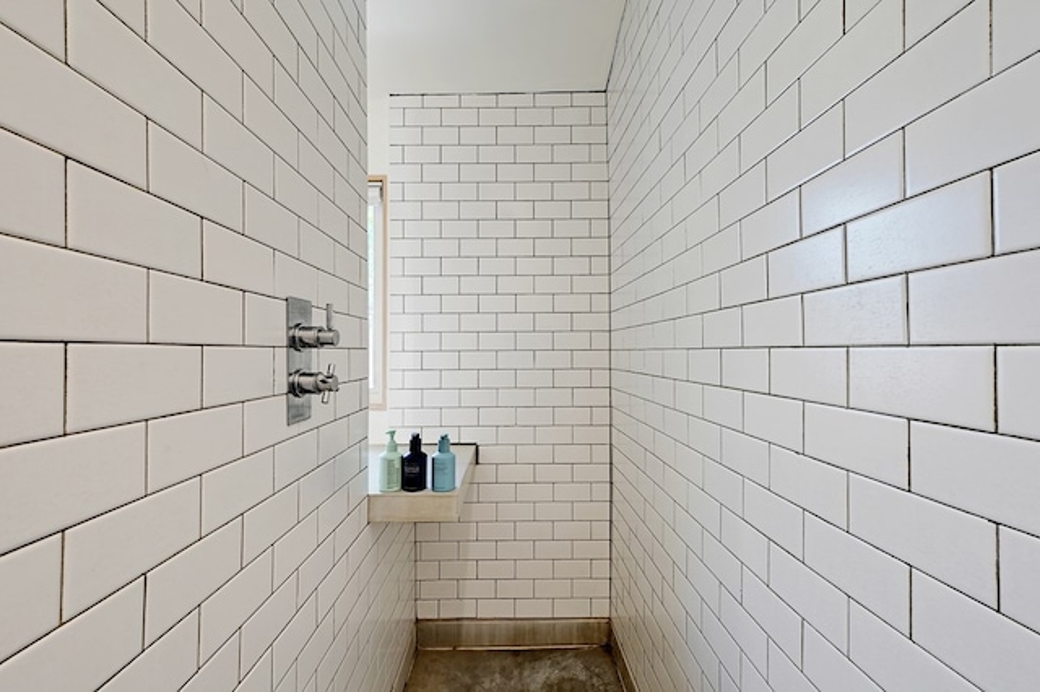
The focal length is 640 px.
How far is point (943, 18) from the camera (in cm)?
58.2
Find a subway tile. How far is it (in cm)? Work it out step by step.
Pixel: (927, 536)
Opposite edges: (849, 494), (995, 574)
Size in pixels = √((995 - 849)² + (574 - 494)²) = 166 px
Physical size ≈ 15.5 cm
Distance from the camera = focal length × physical size / size in pixels = 640 × 15.5 / 166 = 59.8 cm
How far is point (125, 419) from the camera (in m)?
0.61
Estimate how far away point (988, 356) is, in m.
0.55
